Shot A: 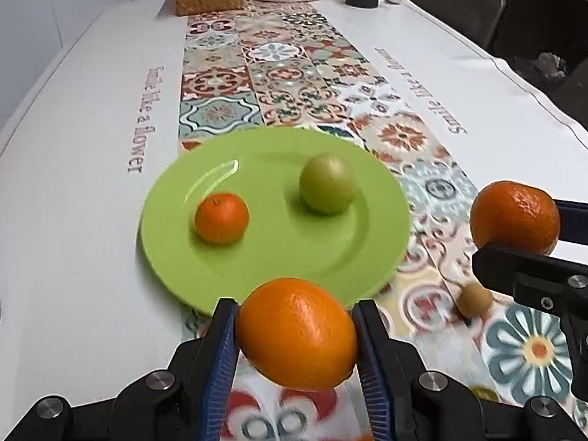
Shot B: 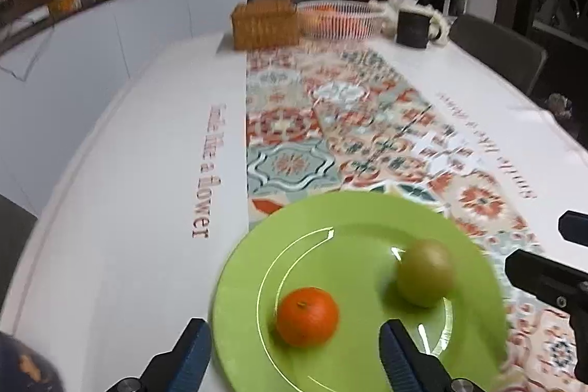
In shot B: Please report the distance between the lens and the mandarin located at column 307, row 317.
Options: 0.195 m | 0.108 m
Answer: 0.195 m
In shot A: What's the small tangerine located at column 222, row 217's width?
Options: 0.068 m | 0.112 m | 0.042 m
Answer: 0.042 m
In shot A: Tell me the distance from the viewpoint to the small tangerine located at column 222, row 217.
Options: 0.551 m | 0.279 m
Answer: 0.279 m
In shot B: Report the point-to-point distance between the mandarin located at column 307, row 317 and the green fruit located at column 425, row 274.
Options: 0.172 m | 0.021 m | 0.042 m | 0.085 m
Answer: 0.085 m
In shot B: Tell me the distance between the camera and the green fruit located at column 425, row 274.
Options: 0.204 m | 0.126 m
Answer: 0.204 m
